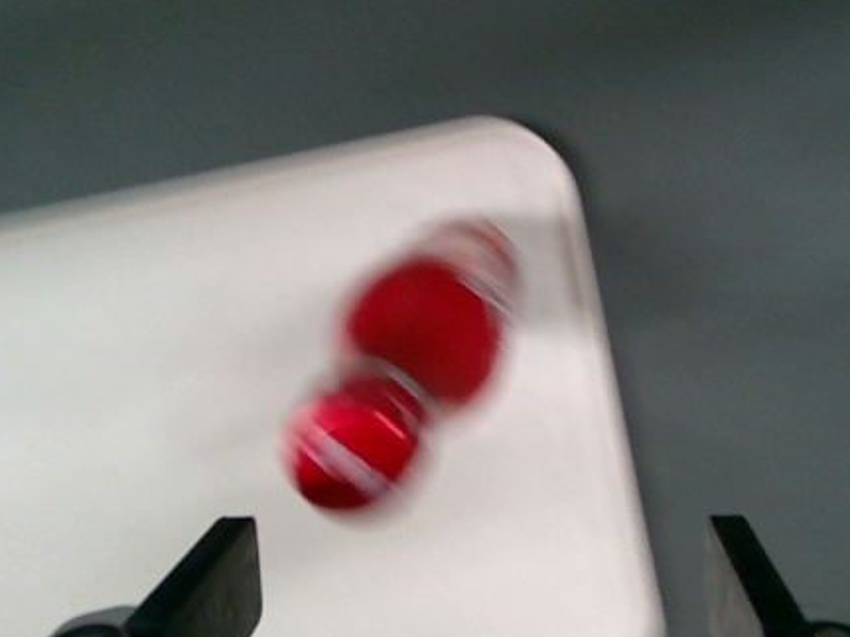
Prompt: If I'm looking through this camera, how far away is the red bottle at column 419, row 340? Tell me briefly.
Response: About 20.3 centimetres from the camera.

